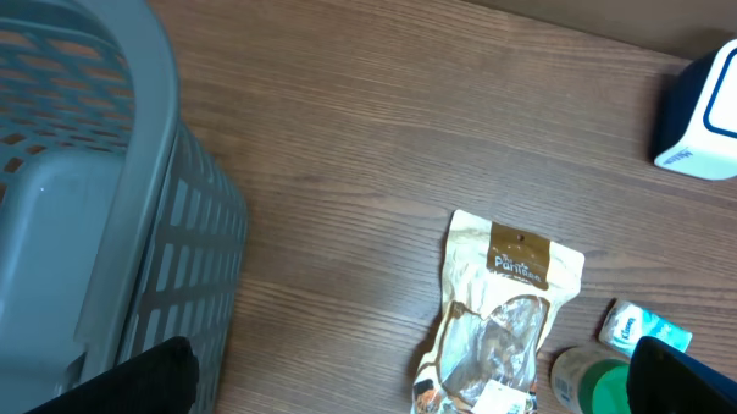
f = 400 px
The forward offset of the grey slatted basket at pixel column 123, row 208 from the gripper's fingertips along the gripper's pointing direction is 7.0 cm.
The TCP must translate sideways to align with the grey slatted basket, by 10.5 cm left.
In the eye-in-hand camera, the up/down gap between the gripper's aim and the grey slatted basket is 0.8 cm up.
